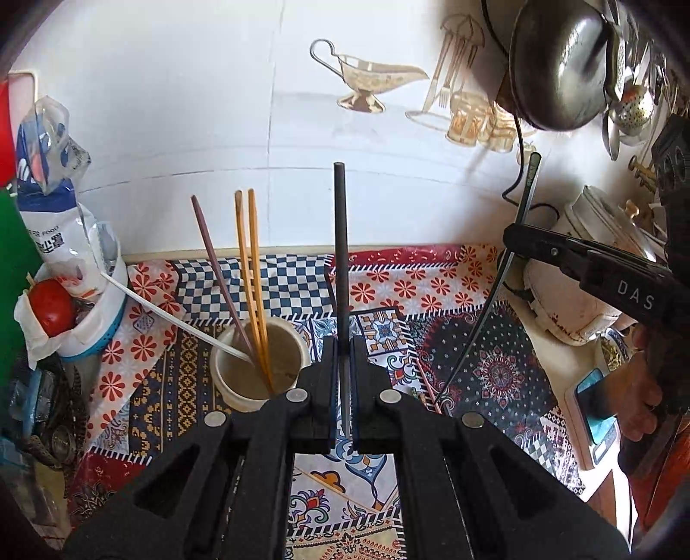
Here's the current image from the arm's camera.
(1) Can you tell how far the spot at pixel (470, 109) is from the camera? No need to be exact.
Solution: 26 centimetres
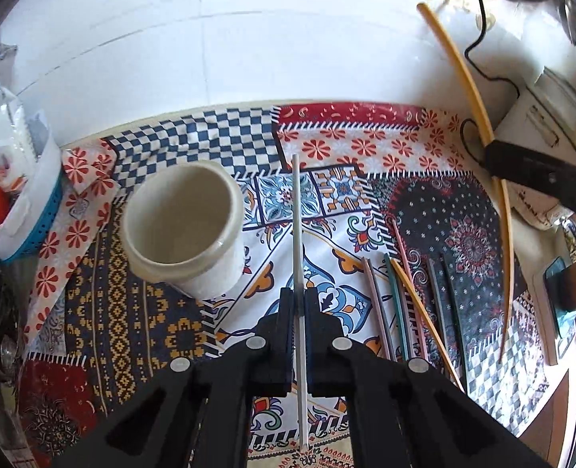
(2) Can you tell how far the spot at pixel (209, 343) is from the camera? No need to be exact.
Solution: 20 centimetres
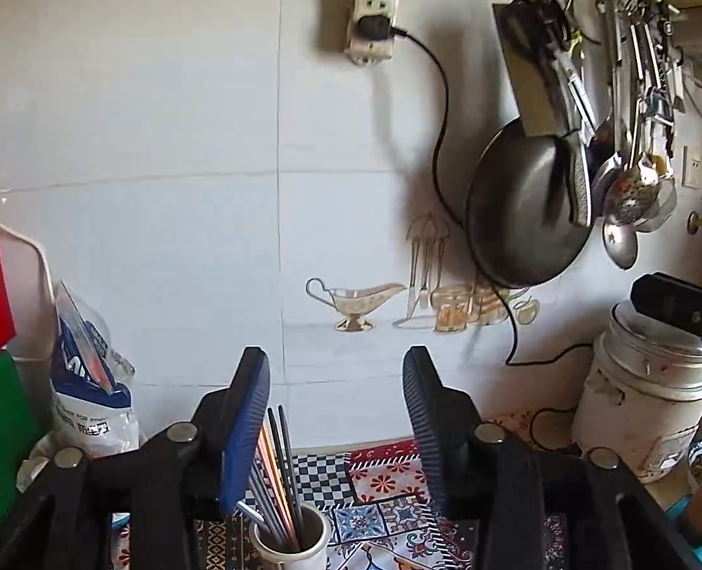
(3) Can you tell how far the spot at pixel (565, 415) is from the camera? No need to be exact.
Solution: 67 centimetres
